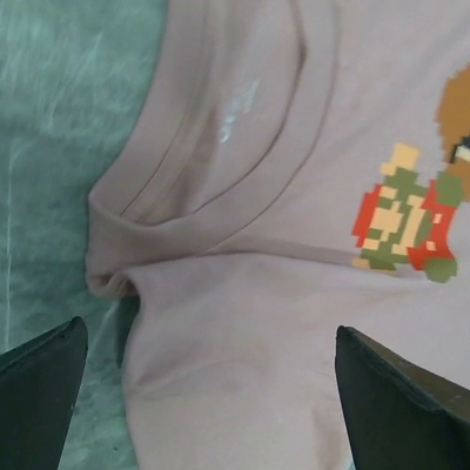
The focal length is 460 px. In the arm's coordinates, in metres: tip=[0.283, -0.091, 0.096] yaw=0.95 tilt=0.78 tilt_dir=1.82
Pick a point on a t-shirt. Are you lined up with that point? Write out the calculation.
T-shirt: at (374, 163)
Going straight down, the gripper lands at: (138, 281)
Offset right in the picture: about 0.156 m
Offset up in the picture: about 0.044 m
Picture right, in the arm's axes = (cos(yaw), sin(yaw)) = (cos(0.95), sin(0.95)) = (0.582, 0.813)
Picture up, in the arm's axes = (-sin(yaw), cos(yaw)) = (-0.813, 0.582)
Move = offset right * picture right + offset up * picture up = 0.156 * (0.582, 0.813) + 0.044 * (-0.813, 0.582) = (0.055, 0.152) m
Target = tip + move = (0.283, -0.091) + (0.055, 0.152) = (0.338, 0.061) m
Length of the move = sqrt(0.055^2 + 0.152^2) = 0.162 m
Lined up (within 0.02 m)? 0.162 >= 0.02, so no
